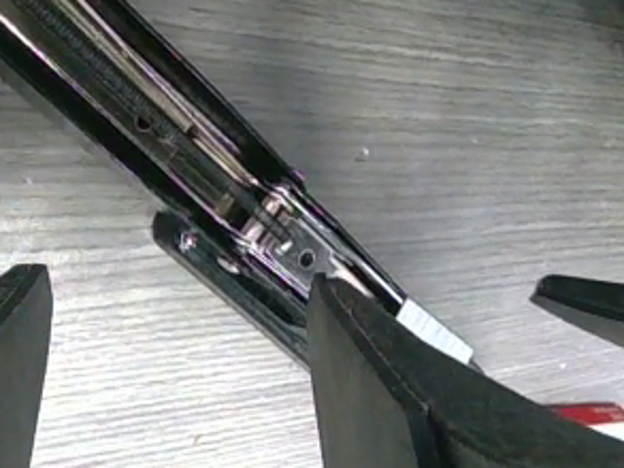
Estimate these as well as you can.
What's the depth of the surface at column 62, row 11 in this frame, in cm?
About 13.8 centimeters.

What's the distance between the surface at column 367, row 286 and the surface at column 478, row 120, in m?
About 0.079 meters.

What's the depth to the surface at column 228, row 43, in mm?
About 191 millimeters.

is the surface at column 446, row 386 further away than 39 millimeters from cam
Yes.

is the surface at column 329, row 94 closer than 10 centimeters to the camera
No.

